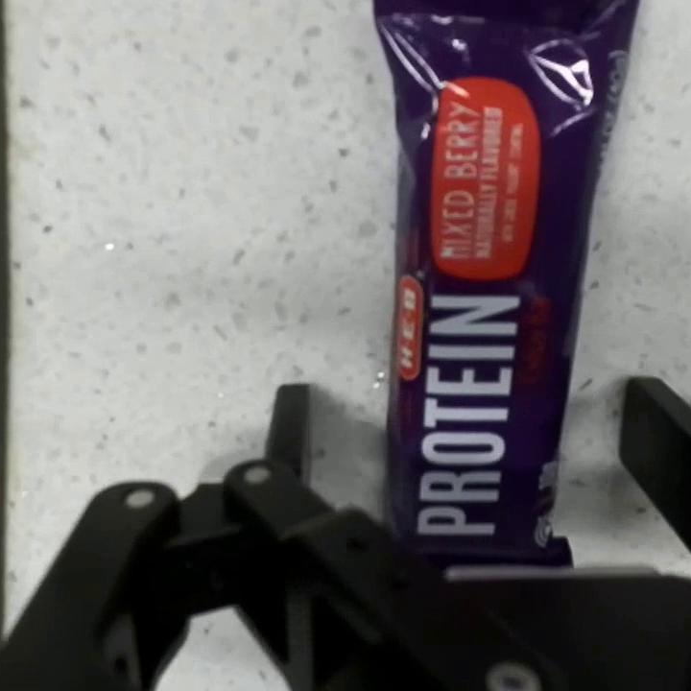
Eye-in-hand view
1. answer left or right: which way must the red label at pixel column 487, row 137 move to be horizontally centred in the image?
left
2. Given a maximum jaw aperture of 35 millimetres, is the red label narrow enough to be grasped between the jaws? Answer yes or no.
yes
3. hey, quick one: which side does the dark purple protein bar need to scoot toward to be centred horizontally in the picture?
left
